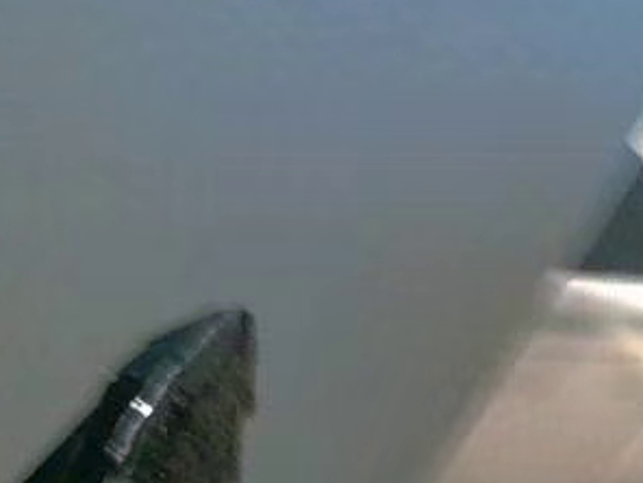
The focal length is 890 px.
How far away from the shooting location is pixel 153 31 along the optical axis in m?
0.43

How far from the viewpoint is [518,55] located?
50.8cm

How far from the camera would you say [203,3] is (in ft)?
1.41

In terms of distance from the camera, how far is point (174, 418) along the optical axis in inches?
3.51

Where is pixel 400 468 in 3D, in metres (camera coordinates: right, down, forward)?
(0.071, 0.199, 0.788)

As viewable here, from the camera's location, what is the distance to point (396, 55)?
483 mm

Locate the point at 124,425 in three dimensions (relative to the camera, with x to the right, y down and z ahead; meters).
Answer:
(-0.018, 0.017, 0.083)

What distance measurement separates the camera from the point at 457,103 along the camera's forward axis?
519 millimetres

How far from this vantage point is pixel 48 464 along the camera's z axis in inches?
3.18

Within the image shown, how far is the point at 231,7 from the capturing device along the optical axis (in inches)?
17.18

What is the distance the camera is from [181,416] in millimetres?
90
